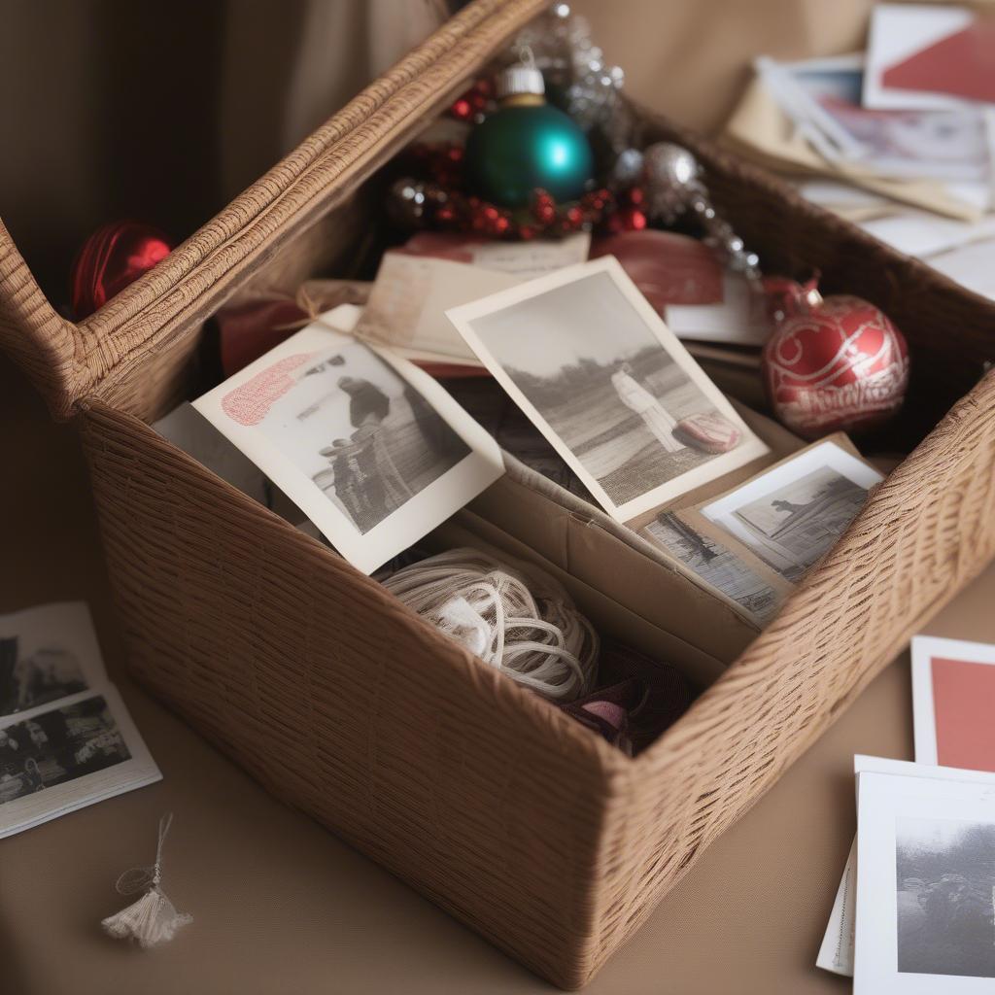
Whats the length of the polaroid photo at pixel <608, 387> Answer: 0.130 metres
Give the true size of the ball of white yarn at pixel <504, 618> along its longest axis. Answer: 0.090 metres
Jaw opening for the photo of two people at pixel <378, 439>? Answer: 0.073 metres
Tell me how wide the polaroid photo at pixel <608, 387> is. Answer: 0.075 metres
Give your best guess for how wide the red christmas ornament at pixel <831, 361> is. Answer: 0.067 metres
What's the depth of the polaroid photo at pixel <608, 387> in this frame? Answer: 0.814 metres
